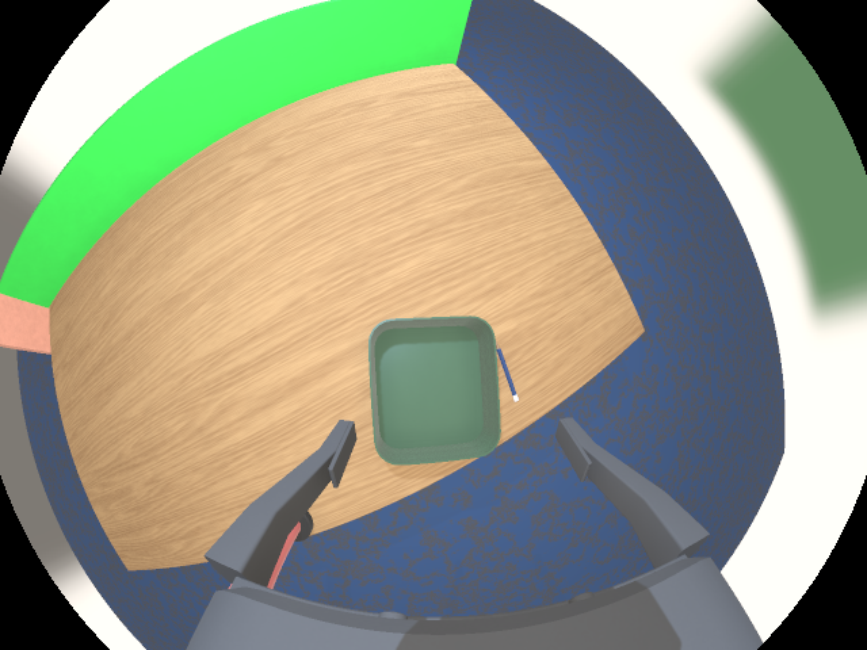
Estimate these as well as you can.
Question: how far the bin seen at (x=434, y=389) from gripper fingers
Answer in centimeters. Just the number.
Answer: 37.8

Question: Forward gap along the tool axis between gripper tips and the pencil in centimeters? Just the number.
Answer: 36.6

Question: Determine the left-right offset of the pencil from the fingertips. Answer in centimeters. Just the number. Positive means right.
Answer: +12.0

